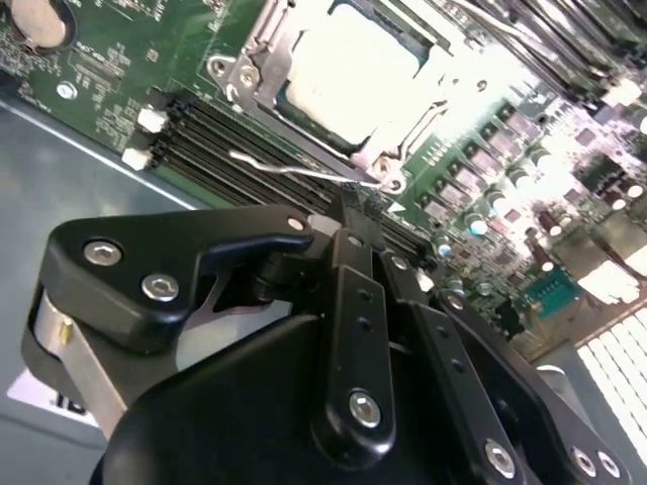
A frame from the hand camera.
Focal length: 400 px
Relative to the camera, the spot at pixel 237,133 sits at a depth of 18.0 centimetres.
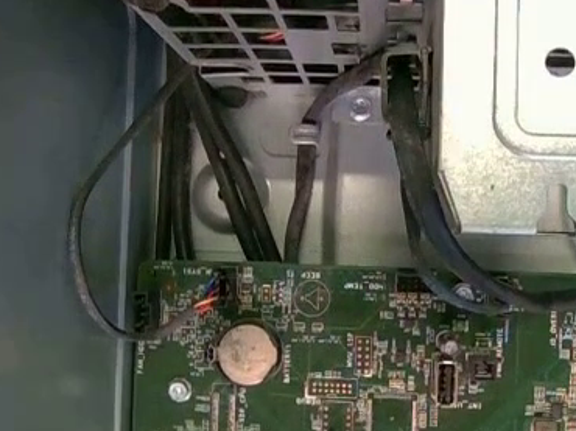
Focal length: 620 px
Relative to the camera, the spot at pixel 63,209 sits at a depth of 17.5 centimetres.
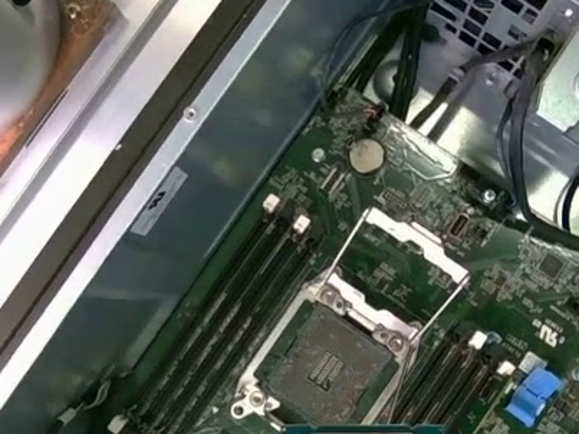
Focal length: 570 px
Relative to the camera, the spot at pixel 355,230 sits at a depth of 32.3 centimetres.
